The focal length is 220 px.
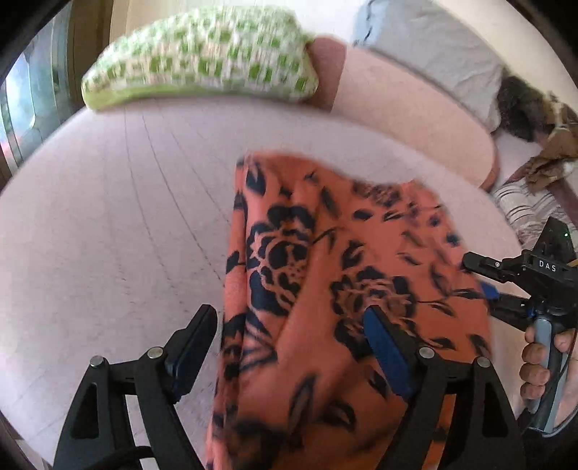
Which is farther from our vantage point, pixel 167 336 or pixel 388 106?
pixel 388 106

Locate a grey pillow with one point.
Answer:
[434,47]

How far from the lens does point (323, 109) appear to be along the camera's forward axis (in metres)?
0.460

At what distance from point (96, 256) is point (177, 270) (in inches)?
3.24

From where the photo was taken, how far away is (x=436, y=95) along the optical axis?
1.390 ft

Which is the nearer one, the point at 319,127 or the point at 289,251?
the point at 289,251

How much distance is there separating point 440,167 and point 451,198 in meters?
0.160

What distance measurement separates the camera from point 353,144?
0.361 m

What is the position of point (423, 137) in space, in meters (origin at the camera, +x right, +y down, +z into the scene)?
(0.386, -0.311, 0.486)

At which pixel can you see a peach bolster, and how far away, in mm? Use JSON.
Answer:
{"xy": [408, 109], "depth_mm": 445}

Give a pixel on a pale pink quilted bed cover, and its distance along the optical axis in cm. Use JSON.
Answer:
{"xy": [108, 224], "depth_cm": 15.7}

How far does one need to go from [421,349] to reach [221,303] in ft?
0.418

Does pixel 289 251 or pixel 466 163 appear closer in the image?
pixel 289 251

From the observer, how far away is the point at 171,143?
24.2 cm

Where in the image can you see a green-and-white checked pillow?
(202, 62)

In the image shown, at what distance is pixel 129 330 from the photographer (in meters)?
0.118

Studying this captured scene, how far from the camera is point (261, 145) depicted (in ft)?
0.911

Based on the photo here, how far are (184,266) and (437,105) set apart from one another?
0.727m

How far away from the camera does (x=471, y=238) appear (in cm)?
30.0

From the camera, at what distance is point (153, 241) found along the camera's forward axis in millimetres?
162

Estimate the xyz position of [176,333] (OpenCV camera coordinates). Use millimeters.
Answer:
(-47, 36, 81)
